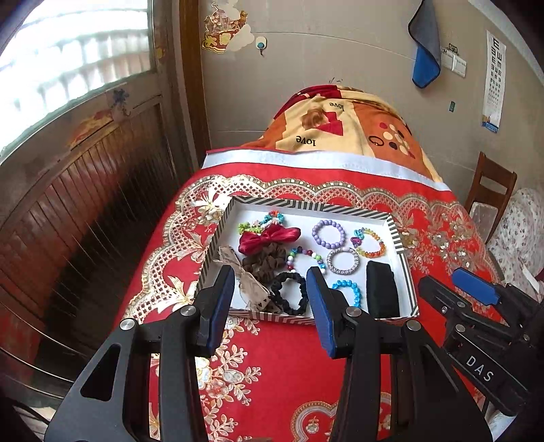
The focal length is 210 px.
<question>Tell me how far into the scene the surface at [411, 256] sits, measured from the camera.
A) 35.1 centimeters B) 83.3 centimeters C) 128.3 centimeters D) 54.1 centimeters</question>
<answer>A) 35.1 centimeters</answer>
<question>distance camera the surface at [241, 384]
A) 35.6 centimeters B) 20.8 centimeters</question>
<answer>B) 20.8 centimeters</answer>
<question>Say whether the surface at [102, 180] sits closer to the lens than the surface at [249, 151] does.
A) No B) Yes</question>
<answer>B) Yes</answer>
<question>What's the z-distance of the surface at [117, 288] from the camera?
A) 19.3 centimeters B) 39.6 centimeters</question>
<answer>B) 39.6 centimeters</answer>
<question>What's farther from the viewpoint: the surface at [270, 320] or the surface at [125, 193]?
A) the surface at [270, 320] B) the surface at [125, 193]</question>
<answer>B) the surface at [125, 193]</answer>
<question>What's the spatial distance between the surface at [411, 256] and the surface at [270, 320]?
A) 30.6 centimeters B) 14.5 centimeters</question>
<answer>A) 30.6 centimeters</answer>
